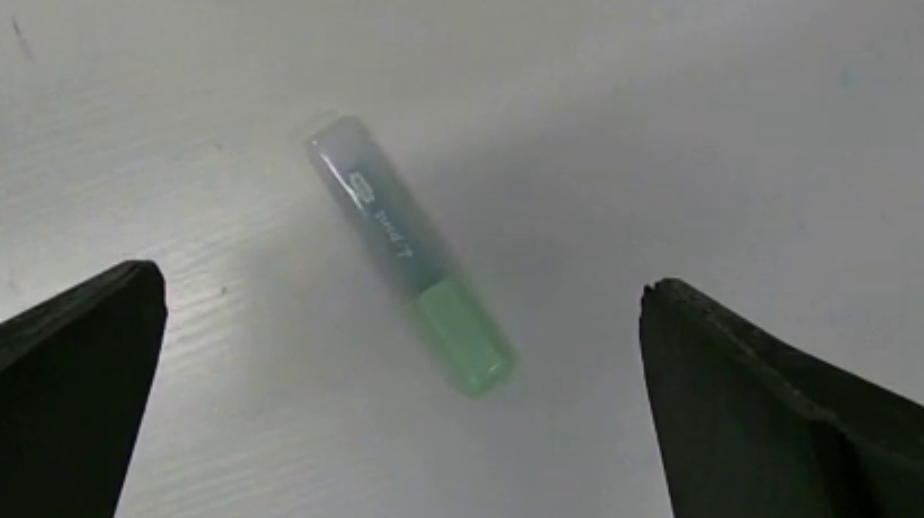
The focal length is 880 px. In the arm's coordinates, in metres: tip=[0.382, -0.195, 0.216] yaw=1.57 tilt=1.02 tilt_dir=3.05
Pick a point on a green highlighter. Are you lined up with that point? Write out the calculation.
Green highlighter: pixel (411, 256)
Spot straight below the gripper: (353, 298)
Error right in the picture ~ 0.022 m
Error up in the picture ~ 0.016 m
Picture right, in the arm's axes = (cos(yaw), sin(yaw)) = (cos(1.57), sin(1.57)) = (0.001, 1.000)
Picture up, in the arm's axes = (-sin(yaw), cos(yaw)) = (-1.000, 0.001)
Move = error right * picture right + error up * picture up = 0.022 * (0.001, 1.000) + 0.016 * (-1.000, 0.001) = (-0.016, 0.022) m
Goal = tip + move = (0.382, -0.195) + (-0.016, 0.022) = (0.366, -0.173) m
Length of the move = sqrt((-0.016)**2 + 0.022**2) = 0.027 m
Lined up (within 0.02 m)? 0.027 >= 0.02, so no
